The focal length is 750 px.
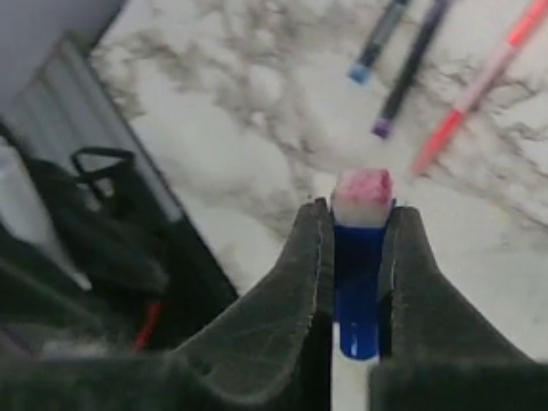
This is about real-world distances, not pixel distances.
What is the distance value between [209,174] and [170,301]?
9.3 cm

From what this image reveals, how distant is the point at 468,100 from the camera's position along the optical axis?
0.42m

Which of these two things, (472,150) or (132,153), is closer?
(472,150)

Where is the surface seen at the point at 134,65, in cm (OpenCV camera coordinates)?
(-11.8, -12.1, 66.2)

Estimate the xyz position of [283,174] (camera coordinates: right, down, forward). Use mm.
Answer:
(7, -21, 514)

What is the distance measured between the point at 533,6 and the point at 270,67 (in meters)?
0.21

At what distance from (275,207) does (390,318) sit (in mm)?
422

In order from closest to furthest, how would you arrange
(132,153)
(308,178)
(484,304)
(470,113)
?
(484,304), (470,113), (308,178), (132,153)

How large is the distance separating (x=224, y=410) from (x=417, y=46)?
434mm

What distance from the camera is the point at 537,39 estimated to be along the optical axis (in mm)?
403

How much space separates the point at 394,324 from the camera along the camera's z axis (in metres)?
0.09

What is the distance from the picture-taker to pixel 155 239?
57.6cm

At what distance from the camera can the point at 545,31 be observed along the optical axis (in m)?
0.40

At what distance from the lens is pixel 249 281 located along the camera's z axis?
51.3 cm

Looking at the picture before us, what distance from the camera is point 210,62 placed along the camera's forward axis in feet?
1.95

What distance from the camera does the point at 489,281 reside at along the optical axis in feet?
1.29

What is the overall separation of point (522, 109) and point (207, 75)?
0.900 ft

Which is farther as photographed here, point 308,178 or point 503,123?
point 308,178

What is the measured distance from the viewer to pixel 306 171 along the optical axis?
1.643 feet

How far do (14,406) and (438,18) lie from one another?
0.45 m

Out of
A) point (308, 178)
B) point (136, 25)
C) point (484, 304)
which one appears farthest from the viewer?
point (136, 25)

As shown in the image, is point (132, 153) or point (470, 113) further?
point (132, 153)

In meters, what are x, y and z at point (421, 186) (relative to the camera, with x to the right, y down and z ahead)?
(0.086, -0.011, 0.436)
